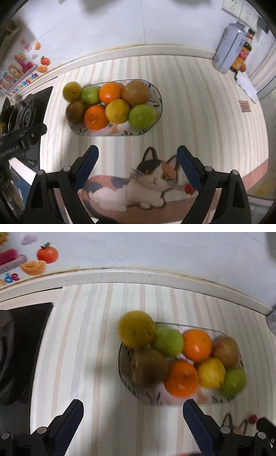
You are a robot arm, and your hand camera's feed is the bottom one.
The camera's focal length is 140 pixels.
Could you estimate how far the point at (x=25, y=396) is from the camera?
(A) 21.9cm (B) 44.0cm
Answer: (A) 21.9cm
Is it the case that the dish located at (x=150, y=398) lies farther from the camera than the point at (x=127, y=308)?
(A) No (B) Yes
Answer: (A) No
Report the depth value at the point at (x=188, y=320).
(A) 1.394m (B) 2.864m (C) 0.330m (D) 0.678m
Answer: (C) 0.330m
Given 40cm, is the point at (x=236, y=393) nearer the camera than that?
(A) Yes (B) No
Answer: (A) Yes
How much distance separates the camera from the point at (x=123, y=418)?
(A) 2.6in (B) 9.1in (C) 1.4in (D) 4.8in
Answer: (B) 9.1in
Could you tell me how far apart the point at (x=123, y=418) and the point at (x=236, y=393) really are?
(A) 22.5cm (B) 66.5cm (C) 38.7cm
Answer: (A) 22.5cm
